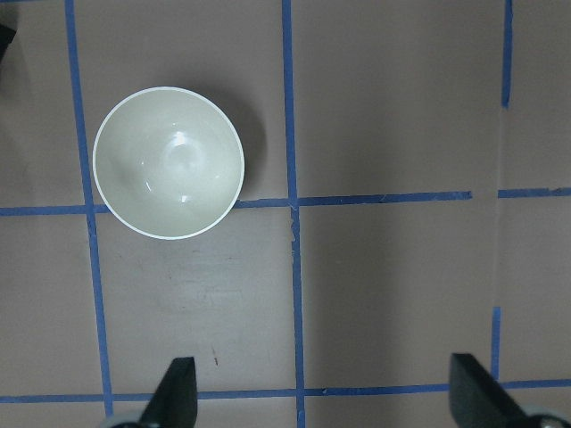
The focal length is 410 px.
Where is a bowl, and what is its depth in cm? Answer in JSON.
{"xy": [169, 155], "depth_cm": 47.6}
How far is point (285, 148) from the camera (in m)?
0.479
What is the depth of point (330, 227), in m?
0.489
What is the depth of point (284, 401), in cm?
51.8
